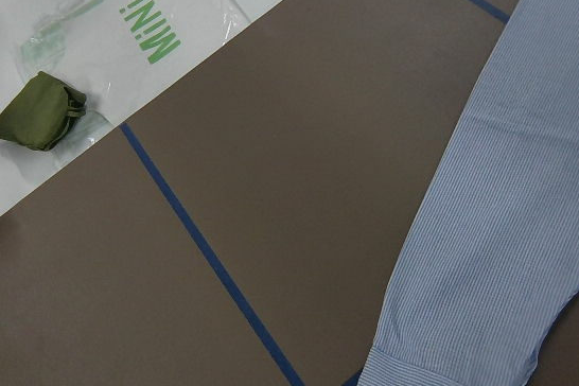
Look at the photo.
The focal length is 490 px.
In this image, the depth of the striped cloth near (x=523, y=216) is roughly 43.7 centimetres.
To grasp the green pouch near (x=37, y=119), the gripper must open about 11.3 centimetres.
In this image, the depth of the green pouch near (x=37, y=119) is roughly 74.0 centimetres.
